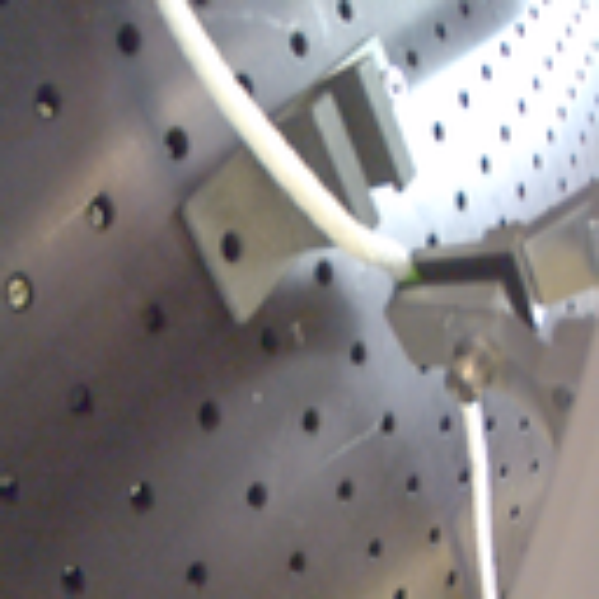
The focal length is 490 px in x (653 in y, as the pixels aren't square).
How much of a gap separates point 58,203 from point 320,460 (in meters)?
0.096

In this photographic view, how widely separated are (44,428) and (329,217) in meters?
0.078

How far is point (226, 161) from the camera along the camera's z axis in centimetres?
13.1

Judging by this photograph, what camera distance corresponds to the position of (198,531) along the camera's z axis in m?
0.128

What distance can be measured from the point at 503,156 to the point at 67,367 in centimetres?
19.4

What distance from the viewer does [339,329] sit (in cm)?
15.6

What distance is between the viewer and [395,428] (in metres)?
0.173

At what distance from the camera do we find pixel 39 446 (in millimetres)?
103

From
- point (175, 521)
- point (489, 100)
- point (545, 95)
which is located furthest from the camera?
point (545, 95)

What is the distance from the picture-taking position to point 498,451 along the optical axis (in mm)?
218

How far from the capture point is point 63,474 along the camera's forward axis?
0.106m

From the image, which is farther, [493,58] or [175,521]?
[493,58]

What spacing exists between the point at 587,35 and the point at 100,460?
13.80 inches

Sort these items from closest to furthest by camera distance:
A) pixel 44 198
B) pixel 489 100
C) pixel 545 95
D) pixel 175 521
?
pixel 44 198 < pixel 175 521 < pixel 489 100 < pixel 545 95

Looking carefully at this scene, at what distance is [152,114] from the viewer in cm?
11.8

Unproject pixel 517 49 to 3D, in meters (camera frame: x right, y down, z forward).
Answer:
(0.110, -0.098, 0.224)

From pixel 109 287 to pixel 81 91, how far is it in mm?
37

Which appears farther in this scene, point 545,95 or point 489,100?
point 545,95

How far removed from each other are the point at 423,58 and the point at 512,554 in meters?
0.193

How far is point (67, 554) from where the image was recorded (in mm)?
107

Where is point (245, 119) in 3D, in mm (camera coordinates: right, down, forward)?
(-13, -32, 110)

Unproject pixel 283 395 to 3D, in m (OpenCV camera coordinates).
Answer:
(-0.006, 0.020, 0.144)
